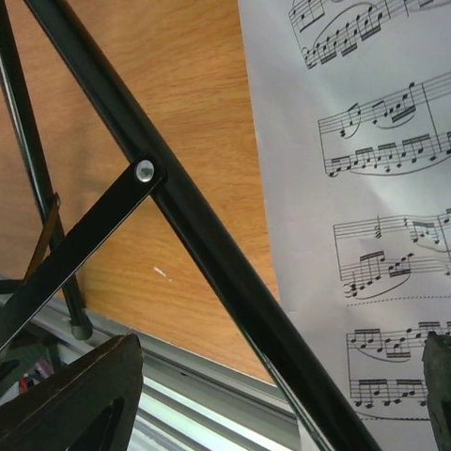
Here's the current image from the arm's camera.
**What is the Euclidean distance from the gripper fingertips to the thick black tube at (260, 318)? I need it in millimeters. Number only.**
11

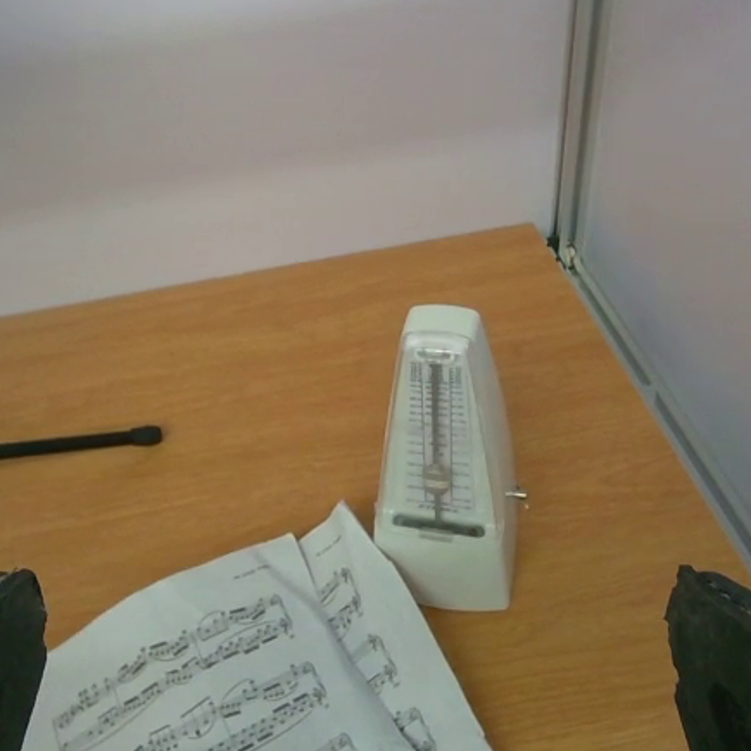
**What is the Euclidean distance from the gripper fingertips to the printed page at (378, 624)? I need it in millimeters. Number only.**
348

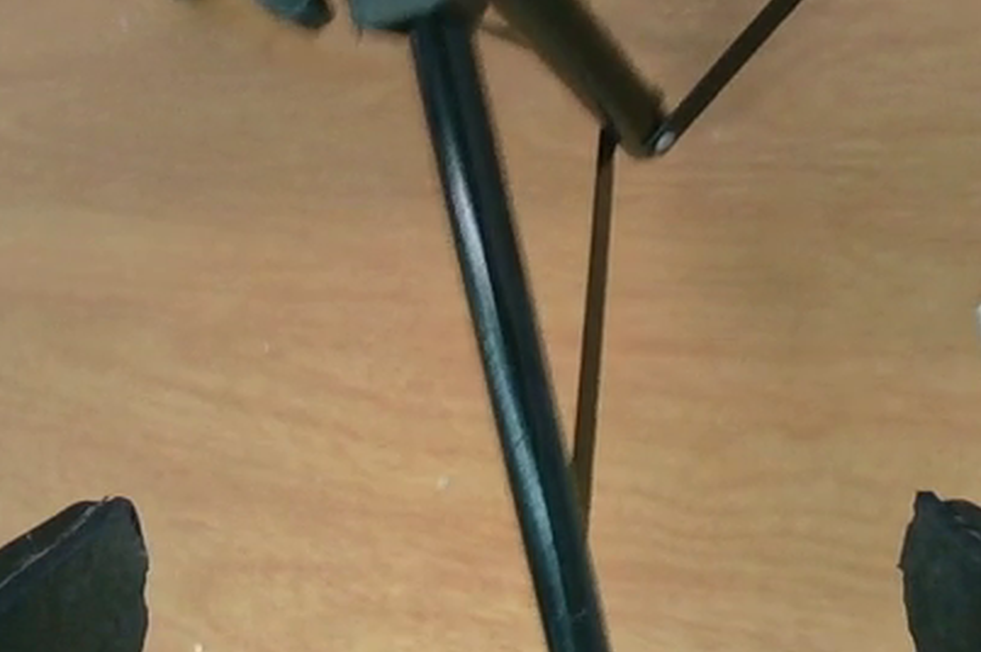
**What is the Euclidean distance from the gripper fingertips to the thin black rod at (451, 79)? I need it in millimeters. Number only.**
103

